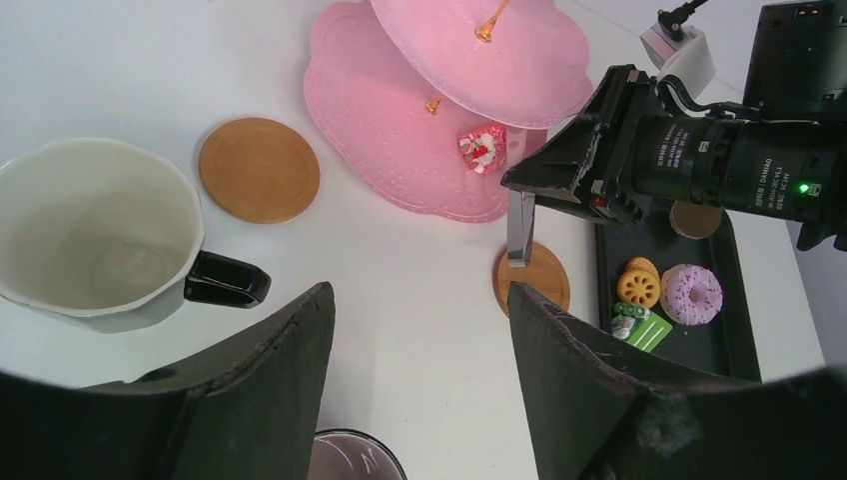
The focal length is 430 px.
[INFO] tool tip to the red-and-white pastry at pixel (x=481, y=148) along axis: 0.262 m.
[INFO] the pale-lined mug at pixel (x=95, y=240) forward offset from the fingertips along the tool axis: 0.083 m.
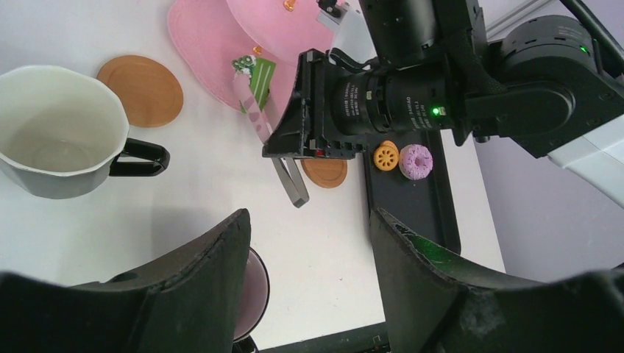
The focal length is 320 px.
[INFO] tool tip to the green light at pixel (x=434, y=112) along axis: 0.101 m.
